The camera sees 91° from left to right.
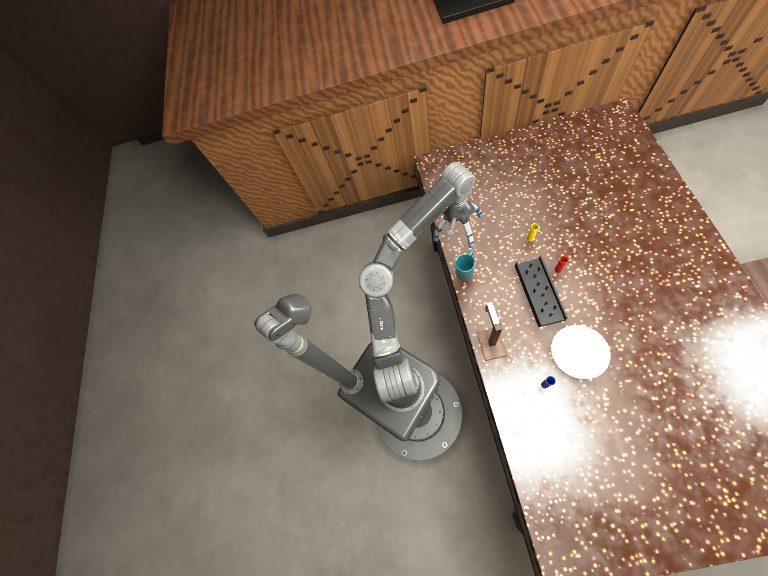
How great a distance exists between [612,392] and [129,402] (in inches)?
105.34

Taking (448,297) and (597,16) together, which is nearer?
(597,16)

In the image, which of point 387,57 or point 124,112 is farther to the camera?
point 124,112

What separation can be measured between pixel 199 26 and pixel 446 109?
1.440m

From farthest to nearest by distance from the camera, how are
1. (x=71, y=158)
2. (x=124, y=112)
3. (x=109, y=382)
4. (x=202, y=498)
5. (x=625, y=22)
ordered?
1. (x=124, y=112)
2. (x=71, y=158)
3. (x=109, y=382)
4. (x=202, y=498)
5. (x=625, y=22)

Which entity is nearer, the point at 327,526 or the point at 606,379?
the point at 606,379

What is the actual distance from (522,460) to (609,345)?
503mm

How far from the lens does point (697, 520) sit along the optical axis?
1.107 metres

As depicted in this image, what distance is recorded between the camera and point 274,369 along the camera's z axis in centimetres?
234.6

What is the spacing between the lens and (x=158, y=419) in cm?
234.4

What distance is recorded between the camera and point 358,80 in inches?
68.44

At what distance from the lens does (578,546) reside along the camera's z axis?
44.43 inches

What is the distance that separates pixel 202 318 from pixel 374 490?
5.141 feet

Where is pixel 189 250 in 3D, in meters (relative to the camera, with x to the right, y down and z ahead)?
(-1.441, -0.278, 2.814)

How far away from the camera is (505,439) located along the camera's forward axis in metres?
1.270

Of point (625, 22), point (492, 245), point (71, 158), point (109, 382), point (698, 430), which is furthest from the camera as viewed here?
point (71, 158)

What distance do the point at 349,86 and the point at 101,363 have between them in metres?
2.405

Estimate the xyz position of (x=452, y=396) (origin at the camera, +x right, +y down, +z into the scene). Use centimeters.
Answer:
(37.3, 59.1, 207.0)

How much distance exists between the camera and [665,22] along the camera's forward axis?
1839mm

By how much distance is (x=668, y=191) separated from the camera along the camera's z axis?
1516 millimetres

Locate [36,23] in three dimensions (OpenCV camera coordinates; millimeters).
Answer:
(-2277, -1733, 2489)

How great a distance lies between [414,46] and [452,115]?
17.63 inches

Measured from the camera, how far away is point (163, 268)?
2.789 m
